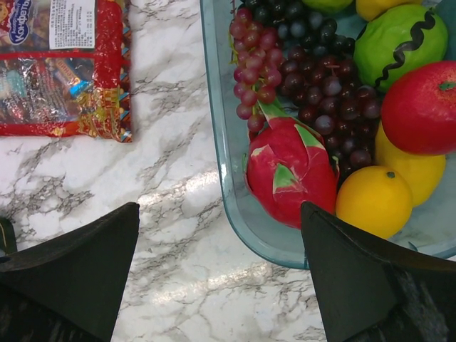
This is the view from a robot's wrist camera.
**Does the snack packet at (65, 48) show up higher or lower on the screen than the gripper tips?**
higher

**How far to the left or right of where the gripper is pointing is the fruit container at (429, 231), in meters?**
0.241 right

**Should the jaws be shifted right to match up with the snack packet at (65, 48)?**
nope

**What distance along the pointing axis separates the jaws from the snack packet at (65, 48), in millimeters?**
274

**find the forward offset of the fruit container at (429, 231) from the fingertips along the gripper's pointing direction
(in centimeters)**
7.3

